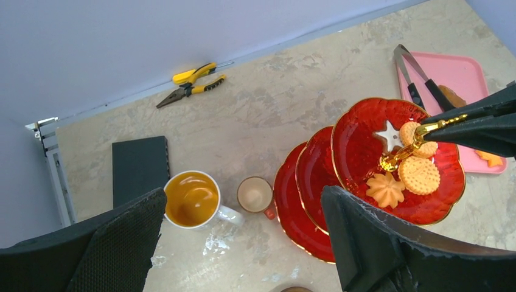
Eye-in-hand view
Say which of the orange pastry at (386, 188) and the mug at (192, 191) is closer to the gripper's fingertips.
The orange pastry.
